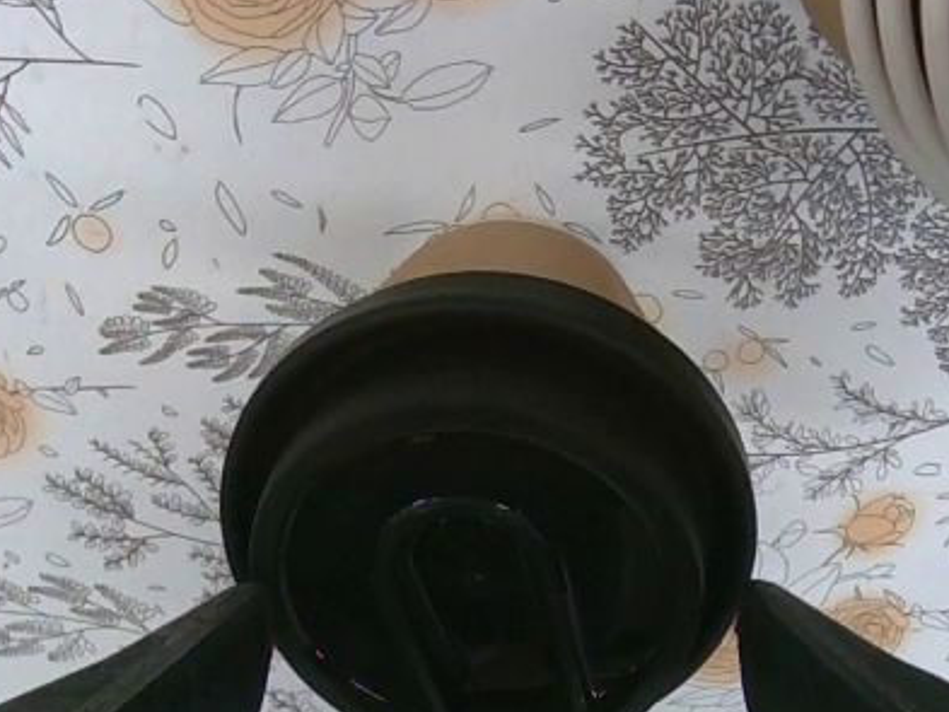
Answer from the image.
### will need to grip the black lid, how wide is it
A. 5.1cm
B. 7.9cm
B

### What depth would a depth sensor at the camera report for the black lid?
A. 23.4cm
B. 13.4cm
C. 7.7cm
B

